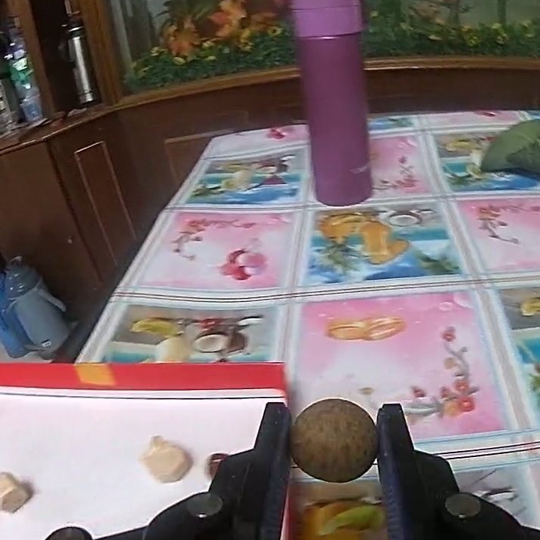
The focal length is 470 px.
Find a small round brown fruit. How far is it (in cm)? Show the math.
Location: (332, 440)
Opposite edges: (333, 398), (333, 482)
Span in pixels = 482 - 398 = 84 px
Physical span ~ 2.1 cm
Distance from the camera = focal length * physical span / span in pixels = 470 * 2.1 / 84 = 11.8 cm
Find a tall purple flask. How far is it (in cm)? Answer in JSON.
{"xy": [328, 15], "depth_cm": 35.2}
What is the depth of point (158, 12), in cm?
115.2
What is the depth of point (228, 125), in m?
1.29
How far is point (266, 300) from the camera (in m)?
0.36
